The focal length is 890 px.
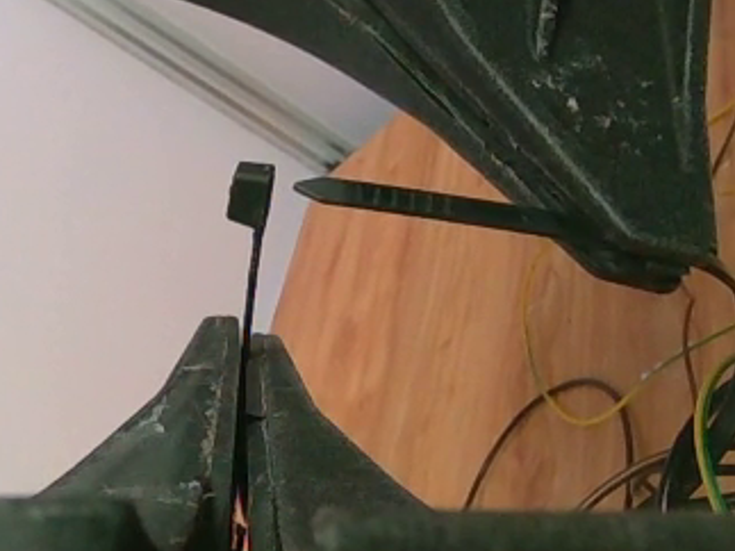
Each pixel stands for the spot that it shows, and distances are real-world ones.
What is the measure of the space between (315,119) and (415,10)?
791 millimetres

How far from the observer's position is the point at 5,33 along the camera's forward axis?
77.0cm

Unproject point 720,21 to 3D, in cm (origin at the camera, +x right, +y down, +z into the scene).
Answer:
(17.4, -12.7, 46.2)

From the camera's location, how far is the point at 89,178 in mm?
762

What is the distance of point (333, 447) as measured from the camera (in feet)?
0.308

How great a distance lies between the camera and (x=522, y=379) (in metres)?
0.447

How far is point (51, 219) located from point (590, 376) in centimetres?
48.9

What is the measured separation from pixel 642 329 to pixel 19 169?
53.7 centimetres

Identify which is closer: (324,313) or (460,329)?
(460,329)

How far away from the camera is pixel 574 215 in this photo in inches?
5.06

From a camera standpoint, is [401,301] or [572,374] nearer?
[572,374]

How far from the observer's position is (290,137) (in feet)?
2.996

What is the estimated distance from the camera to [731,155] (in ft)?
1.329

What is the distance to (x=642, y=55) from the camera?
0.139 m

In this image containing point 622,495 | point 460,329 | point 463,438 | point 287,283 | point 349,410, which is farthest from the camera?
point 287,283

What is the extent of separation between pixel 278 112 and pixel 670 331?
1.952 ft

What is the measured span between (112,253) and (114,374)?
11.0 centimetres

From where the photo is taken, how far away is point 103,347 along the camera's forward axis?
27.67 inches

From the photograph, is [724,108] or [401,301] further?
[401,301]

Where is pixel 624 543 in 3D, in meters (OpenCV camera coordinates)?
(0.009, 0.010, 0.035)

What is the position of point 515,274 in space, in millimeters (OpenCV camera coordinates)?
(78, -1, 499)

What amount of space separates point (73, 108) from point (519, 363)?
20.23 inches

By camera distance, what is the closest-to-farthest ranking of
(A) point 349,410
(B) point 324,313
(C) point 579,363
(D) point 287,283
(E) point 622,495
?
(E) point 622,495
(C) point 579,363
(A) point 349,410
(B) point 324,313
(D) point 287,283
